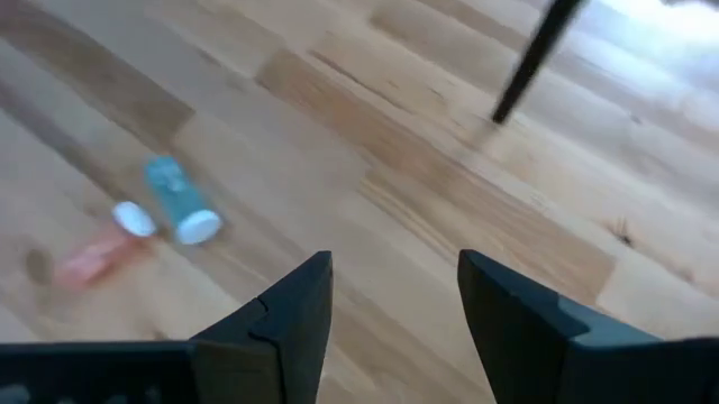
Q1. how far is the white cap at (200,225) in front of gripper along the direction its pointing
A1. about 11.7 cm

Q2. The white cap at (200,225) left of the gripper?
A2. yes

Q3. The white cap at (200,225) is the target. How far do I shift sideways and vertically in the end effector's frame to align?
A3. 11.8 cm left / 4.1 cm down

